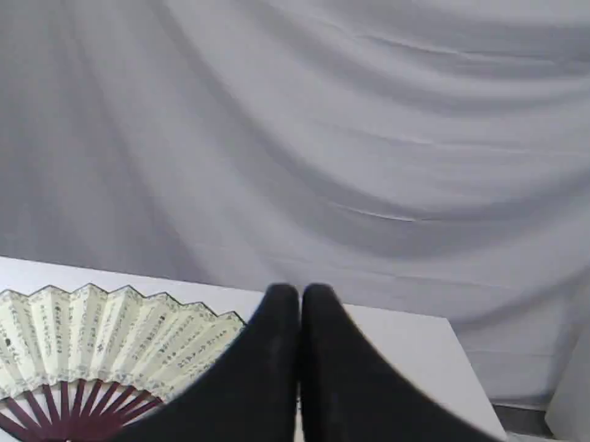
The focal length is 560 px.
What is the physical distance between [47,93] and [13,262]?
72.3cm

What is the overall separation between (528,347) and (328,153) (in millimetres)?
880

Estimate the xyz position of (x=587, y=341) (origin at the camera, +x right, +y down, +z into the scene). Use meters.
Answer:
(0.874, 0.358, 1.708)

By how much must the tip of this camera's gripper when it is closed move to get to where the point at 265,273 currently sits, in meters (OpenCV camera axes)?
(-0.089, 0.132, 1.544)

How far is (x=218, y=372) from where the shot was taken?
0.081 m

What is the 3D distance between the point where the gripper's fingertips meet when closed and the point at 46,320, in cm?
71.1

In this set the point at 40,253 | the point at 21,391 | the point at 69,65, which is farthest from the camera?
the point at 40,253

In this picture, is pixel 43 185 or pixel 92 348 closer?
pixel 92 348

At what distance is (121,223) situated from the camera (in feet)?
5.242

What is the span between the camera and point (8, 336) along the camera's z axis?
0.711 meters

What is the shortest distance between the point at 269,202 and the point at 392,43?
55.2cm

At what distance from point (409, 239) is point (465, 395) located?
2.995 ft

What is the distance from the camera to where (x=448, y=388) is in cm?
76.9

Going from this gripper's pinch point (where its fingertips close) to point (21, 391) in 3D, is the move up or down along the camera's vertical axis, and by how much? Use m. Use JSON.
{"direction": "down", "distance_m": 0.163}

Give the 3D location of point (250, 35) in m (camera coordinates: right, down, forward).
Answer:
(-0.115, -0.477, 1.426)

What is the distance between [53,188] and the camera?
61.02 inches

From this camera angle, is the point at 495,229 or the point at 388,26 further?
the point at 495,229

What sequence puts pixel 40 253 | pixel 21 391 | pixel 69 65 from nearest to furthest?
pixel 21 391 → pixel 69 65 → pixel 40 253

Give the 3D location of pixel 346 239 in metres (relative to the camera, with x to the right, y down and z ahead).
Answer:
(0.152, 0.055, 1.648)

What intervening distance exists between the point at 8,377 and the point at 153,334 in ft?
0.567

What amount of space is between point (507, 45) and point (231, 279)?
3.295ft

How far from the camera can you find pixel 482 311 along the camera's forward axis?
1724 millimetres

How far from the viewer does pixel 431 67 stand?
1.496 m

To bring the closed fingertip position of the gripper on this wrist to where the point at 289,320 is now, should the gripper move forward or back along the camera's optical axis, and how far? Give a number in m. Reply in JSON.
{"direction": "back", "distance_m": 0.023}

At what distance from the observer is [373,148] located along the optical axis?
1.572m

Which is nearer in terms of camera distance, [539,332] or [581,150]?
[581,150]

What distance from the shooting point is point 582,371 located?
5.599ft
